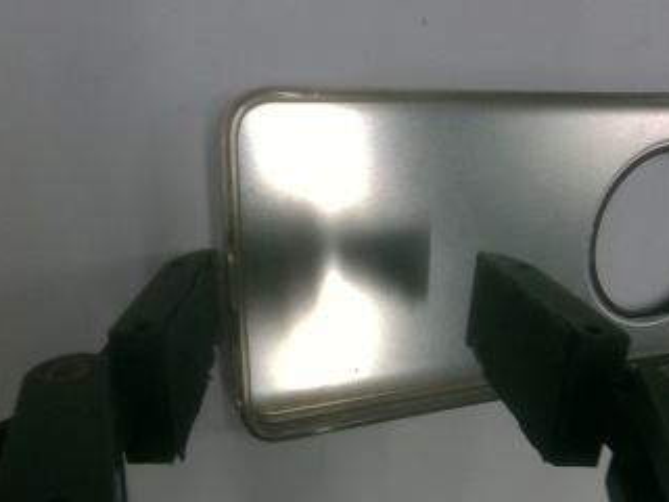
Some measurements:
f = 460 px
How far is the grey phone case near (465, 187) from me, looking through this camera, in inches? Roughly 4.8in.
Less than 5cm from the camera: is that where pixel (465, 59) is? Nope
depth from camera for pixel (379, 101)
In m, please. 0.108m from the camera.
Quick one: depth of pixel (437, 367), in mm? It's about 132mm away.
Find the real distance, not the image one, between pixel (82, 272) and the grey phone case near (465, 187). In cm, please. Estimated: 9.5cm.
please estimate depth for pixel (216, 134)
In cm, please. Roughly 9.7cm from the viewpoint.
